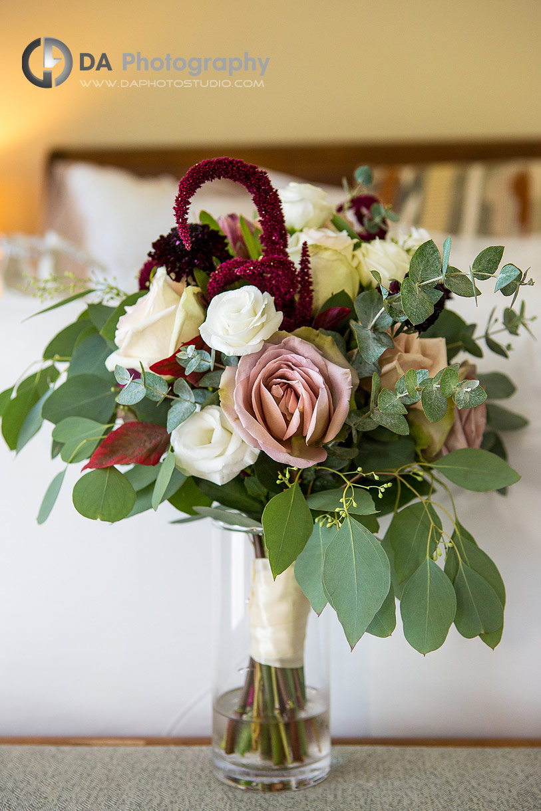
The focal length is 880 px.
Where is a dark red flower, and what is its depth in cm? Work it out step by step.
Position in the image: (272, 242)
Edges: (202, 161), (306, 323)
Apparent span = sqrt((306 - 202)^2 + (323 - 161)^2) = 193 px
Real span: about 12.0 cm
Depth = focal length * real span / apparent span = 880 * 12.0 / 193 = 54.7 cm
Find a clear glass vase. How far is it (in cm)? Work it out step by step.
Position in the image: (265, 671)
Edges: (246, 530), (283, 790)
Apparent span = sqrt((283 - 246)^2 + (790 - 530)^2) = 263 px
Real span: about 18.9 cm
Depth = focal length * real span / apparent span = 880 * 18.9 / 263 = 63.2 cm
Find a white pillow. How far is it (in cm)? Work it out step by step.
Position in the image: (132, 210)
Edges: (46, 217), (341, 193)
Apparent span = sqrt((341 - 46)^2 + (217 - 193)^2) = 296 px
Real span: about 51.9 cm
Depth = focal length * real span / apparent span = 880 * 51.9 / 296 = 154.3 cm
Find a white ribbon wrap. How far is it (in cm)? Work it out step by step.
Position in the image: (277, 617)
Edges: (265, 558), (283, 667)
Apparent span = sqrt((283 - 265)^2 + (667 - 558)^2) = 110 px
Real span: about 7.8 cm
Depth = focal length * real span / apparent span = 880 * 7.8 / 110 = 62.4 cm
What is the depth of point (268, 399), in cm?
52.3
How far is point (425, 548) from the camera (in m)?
0.570
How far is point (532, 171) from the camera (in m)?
1.571
